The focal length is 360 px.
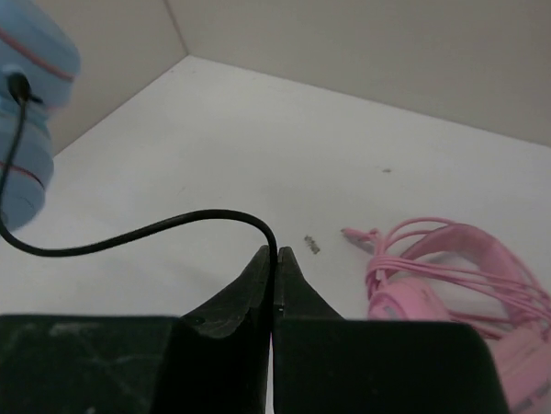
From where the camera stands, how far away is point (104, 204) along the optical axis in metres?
0.596

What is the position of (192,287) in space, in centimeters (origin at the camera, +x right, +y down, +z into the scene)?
(-10.7, 10.4, 47.0)

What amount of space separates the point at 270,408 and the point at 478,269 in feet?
1.365

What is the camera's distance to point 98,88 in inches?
28.84

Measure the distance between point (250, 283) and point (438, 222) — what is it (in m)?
0.425

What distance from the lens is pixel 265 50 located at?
2.319 ft

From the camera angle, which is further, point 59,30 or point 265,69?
point 265,69

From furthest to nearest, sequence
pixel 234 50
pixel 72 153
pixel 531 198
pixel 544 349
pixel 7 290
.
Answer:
1. pixel 234 50
2. pixel 72 153
3. pixel 7 290
4. pixel 531 198
5. pixel 544 349

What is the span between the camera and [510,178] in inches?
19.06

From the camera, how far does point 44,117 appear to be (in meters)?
0.202

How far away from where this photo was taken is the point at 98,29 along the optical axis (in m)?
0.695

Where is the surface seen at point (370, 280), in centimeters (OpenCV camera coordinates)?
(9.9, 7.6, 37.2)

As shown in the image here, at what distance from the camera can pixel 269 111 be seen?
2.206ft

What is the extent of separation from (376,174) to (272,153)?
0.176 m

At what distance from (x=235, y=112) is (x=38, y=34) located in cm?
51.1

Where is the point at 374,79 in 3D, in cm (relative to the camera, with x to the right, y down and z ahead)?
(16.8, -21.6, 60.6)

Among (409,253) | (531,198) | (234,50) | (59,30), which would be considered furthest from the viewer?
(234,50)

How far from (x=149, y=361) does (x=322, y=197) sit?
1.639 feet

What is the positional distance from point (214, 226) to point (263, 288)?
437 millimetres

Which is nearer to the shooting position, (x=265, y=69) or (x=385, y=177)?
(x=385, y=177)

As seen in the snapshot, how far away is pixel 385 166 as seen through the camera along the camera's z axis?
1.766 ft

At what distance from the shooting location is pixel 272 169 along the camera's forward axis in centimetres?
57.7
